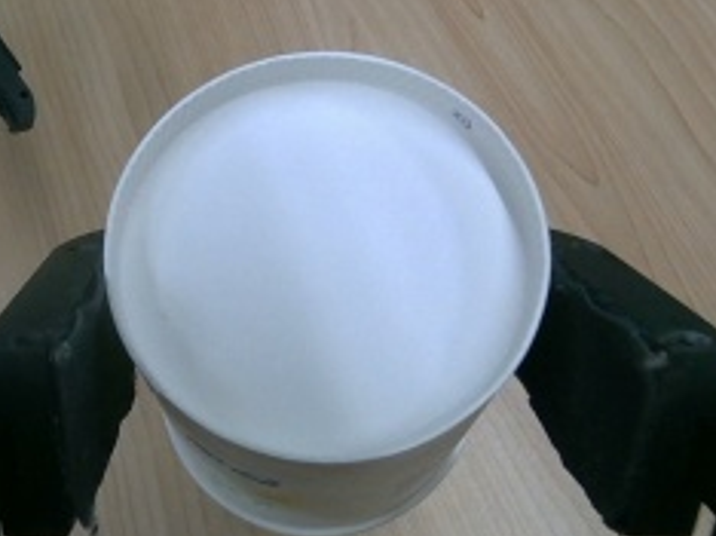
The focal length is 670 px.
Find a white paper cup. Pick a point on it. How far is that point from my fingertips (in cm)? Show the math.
Where the fingertips would meet: pixel (320, 277), depth ≈ 11.2 cm
White paper cup: pixel (328, 228), depth ≈ 8.1 cm
Ahead = object depth - fingertip depth = 8.1 - 11.2 = -3.1 cm
Right of the fingertips ≈ -0.1 cm
Down from the fingertips ≈ -0.8 cm
Straight-line distance = √(ahead² + right² + down²) = √((-3.1)² + (-0.1)² + (-0.8)²) = 3.2 cm
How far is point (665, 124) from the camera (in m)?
0.289
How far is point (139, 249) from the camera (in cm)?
8.1
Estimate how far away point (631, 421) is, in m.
0.070
